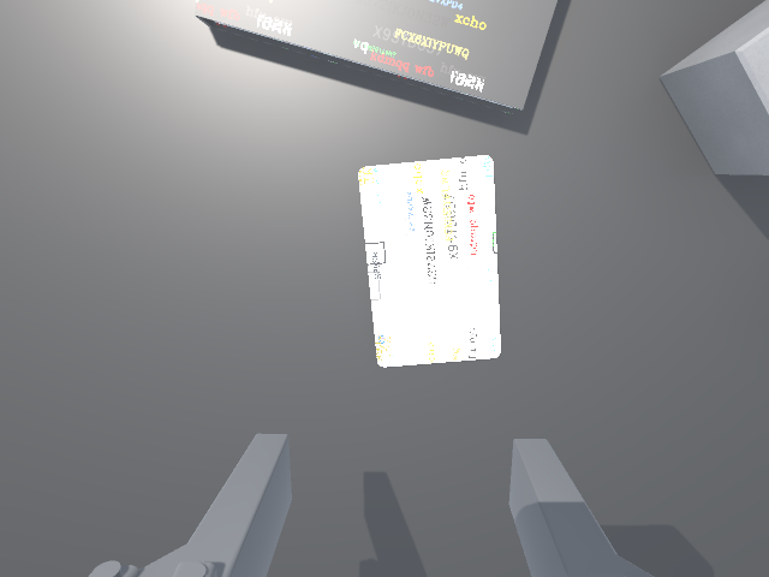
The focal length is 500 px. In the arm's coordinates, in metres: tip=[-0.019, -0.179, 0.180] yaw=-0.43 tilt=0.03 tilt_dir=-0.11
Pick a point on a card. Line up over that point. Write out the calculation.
Card: pixel (431, 260)
Where the gripper would land: (396, 358)
Gap right in the image ~ 0.015 m
Gap up in the image ~ 0.043 m
Image right, in the arm's axes = (cos(yaw), sin(yaw)) = (cos(-0.43), sin(-0.43)) = (0.909, -0.417)
Image up, in the arm's axes = (-sin(yaw), cos(yaw)) = (0.417, 0.909)
Move = gap right * image right + gap up * image up = 0.015 * (0.909, -0.417) + 0.043 * (0.417, 0.909) = (0.032, 0.033) m
Goal = tip + move = (-0.019, -0.179) + (0.032, 0.033) = (0.013, -0.146) m
Length of the move = sqrt(0.032**2 + 0.033**2) = 0.046 m
Lined up before the move (within 0.02 m)? 0.046 >= 0.02, so no
